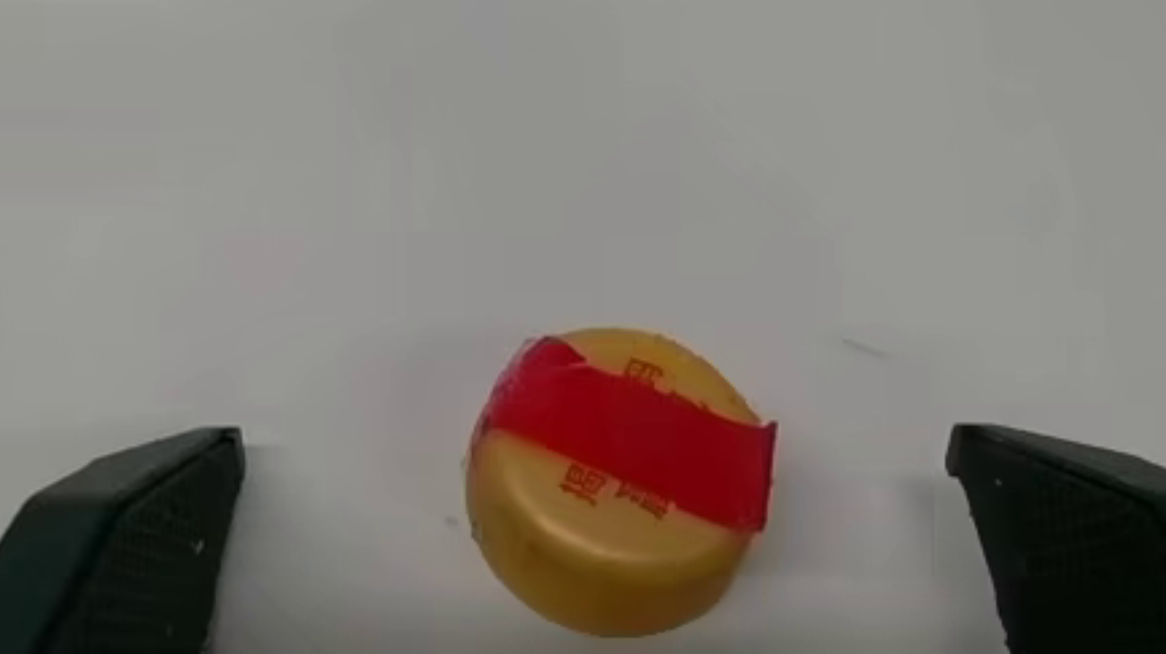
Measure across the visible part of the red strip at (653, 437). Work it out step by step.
Actual span ≈ 2.6 cm
Endpoints: (503, 377), (768, 483)
Span in the image = √((768 − 503)² + (483 − 377)²) = 285 px
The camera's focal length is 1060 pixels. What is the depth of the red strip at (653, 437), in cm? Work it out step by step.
Depth = focal length × actual span ÷ span in the image = 1060 × 2.6 ÷ 285 = 9.7 cm
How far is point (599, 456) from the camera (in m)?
0.093
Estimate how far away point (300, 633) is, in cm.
9.6
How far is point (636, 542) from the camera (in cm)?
9.0
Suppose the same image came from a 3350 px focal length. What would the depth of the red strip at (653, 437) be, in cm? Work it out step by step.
Depth = focal length × actual span ÷ span in the image = 3350 × 2.6 ÷ 285 = 30.6 cm
